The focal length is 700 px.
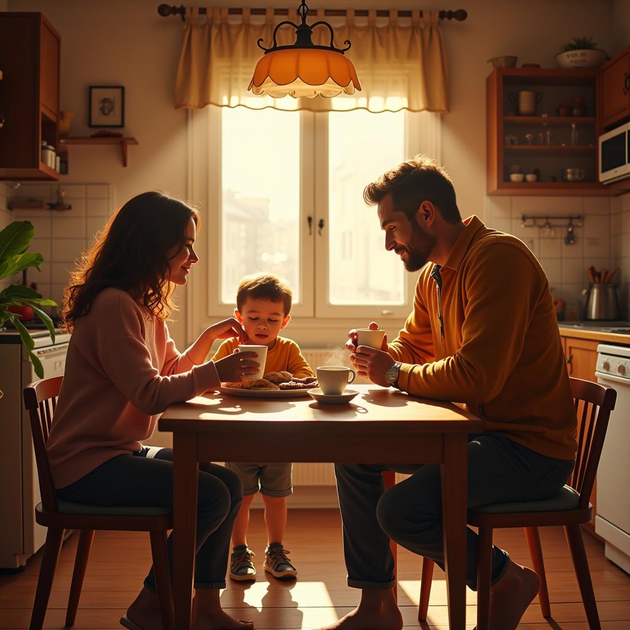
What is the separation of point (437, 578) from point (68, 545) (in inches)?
60.4

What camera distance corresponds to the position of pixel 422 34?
12.0ft

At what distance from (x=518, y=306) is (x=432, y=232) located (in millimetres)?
398

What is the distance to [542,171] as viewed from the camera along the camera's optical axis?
12.5 feet

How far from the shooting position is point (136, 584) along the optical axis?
8.29ft

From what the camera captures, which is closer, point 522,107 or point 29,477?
point 29,477

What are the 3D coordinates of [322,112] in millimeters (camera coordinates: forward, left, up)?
(3674, -40, 1057)

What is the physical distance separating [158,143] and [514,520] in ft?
9.05

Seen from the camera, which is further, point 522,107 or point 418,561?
point 522,107

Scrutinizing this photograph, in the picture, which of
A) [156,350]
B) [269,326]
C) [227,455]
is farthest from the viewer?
[269,326]

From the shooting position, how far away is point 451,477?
1.58 metres

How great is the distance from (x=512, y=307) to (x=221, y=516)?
90cm

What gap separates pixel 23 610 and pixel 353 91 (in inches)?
77.6

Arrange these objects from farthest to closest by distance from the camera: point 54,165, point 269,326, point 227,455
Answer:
point 54,165
point 269,326
point 227,455

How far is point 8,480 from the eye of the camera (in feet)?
8.53

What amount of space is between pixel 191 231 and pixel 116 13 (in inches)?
90.0

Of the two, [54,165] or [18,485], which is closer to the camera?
[18,485]

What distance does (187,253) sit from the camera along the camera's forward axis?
1998mm

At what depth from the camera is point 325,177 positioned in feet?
12.3

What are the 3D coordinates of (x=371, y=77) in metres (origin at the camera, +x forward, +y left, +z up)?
(3.62, -0.29, 1.22)

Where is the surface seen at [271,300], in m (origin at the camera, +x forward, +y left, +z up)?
(2.39, 0.15, 0.05)

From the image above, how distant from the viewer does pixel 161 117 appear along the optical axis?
3.70 meters

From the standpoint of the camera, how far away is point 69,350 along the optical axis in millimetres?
1843
